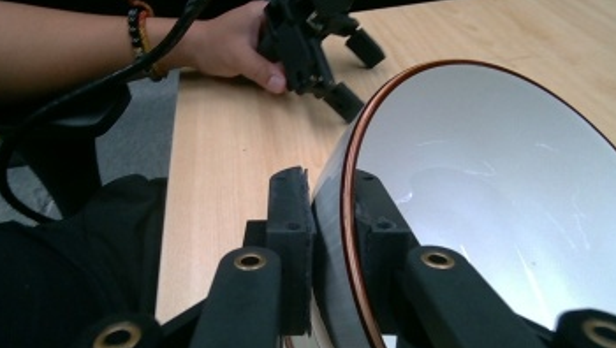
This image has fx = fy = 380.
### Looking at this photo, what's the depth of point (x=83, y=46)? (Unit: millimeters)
353 mm.

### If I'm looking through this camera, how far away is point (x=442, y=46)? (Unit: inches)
17.3 in.

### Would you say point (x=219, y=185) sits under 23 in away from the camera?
Yep.

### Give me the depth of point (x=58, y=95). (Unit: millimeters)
378 mm.

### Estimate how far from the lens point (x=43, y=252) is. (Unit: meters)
0.286 m.

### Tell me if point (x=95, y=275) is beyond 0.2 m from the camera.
Yep.

